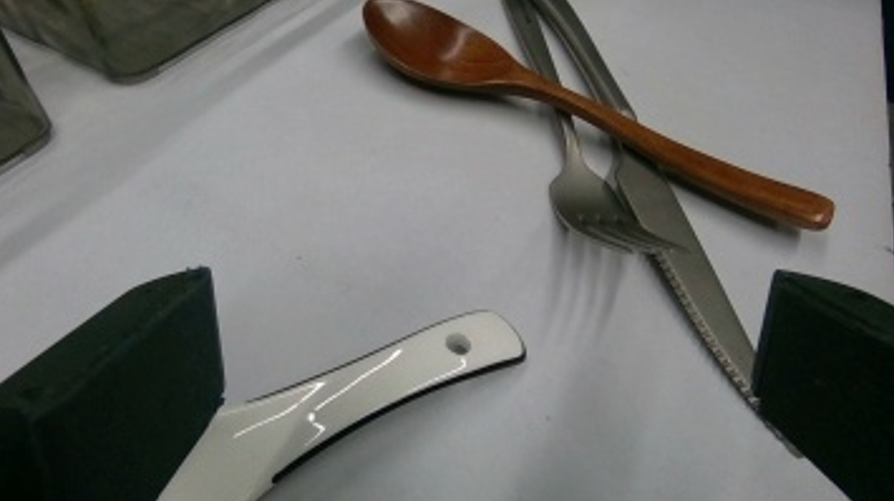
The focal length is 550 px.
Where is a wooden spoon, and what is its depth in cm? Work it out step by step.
Pixel: (444, 54)
Opposite edges: (363, 13), (807, 228)
Size in the image = sqrt((807 - 363)**2 + (228 - 13)**2) = 493 px
Actual size ~ 17.6 cm
Depth = focal length * actual size / size in the image = 550 * 17.6 / 493 = 19.6 cm
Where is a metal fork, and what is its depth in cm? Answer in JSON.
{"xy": [593, 212], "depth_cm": 17.6}
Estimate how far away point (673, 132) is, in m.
0.214
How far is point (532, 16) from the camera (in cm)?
25.2
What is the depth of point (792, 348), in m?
0.077
